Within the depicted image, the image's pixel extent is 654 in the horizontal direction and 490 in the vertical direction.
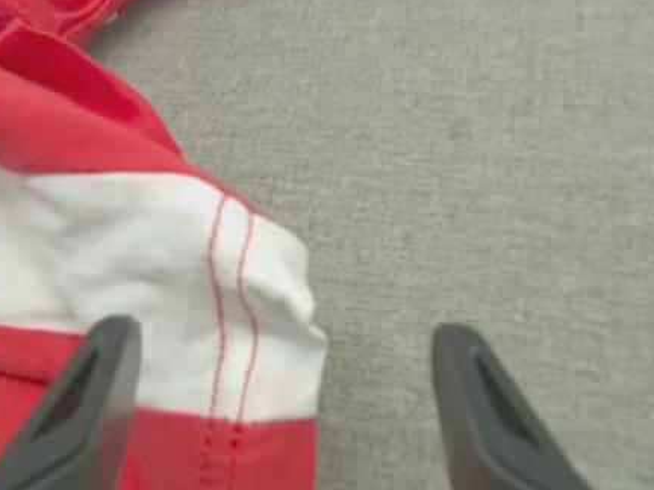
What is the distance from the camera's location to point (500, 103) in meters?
0.195

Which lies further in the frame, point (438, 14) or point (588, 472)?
point (438, 14)

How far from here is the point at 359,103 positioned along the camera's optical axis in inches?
7.81

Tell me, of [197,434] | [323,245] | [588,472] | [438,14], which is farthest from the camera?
[438,14]

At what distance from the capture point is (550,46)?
212mm

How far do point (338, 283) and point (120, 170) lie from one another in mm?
60

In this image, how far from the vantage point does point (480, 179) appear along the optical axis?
0.177 m

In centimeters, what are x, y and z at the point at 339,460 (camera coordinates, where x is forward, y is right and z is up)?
(13.3, 0.2, -4.0)

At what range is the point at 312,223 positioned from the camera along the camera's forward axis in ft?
0.561

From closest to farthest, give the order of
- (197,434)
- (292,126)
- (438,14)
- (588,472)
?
(197,434)
(588,472)
(292,126)
(438,14)

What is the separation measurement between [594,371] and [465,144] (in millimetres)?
67

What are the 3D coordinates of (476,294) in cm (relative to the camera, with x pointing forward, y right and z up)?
(15.5, 3.1, -1.0)

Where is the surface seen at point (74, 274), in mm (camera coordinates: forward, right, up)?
(118, -41, -5)

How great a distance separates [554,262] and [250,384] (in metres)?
0.080

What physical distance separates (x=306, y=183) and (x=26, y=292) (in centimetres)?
7.3

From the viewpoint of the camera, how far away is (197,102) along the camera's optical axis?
203 mm

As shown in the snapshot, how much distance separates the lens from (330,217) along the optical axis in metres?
0.172

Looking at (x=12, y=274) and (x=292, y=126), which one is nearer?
(x=12, y=274)

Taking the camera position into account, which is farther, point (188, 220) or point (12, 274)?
point (12, 274)

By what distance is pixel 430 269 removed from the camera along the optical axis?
0.160 meters

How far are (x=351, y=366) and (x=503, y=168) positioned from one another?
0.065 m

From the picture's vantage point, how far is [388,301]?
0.511 ft

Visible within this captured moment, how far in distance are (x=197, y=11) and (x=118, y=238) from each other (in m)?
0.145
